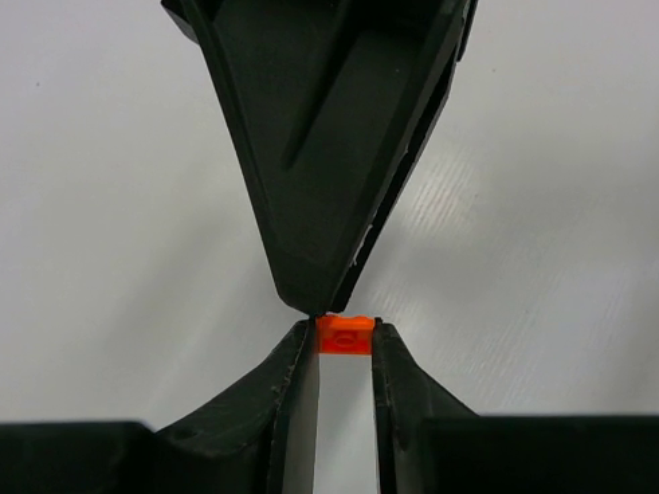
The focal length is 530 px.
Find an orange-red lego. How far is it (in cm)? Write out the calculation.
Pixel: (340, 334)
Opposite edges: (318, 333), (371, 336)
Span in the image = sqrt((371 - 318)^2 + (336 - 333)^2) = 53 px
Actual span: about 1.4 cm
Distance from the camera = focal length * actual span / span in the image = 530 * 1.4 / 53 = 14.0 cm
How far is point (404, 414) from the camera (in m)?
0.08
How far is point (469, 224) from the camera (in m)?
0.41
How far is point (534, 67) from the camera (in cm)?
45.0
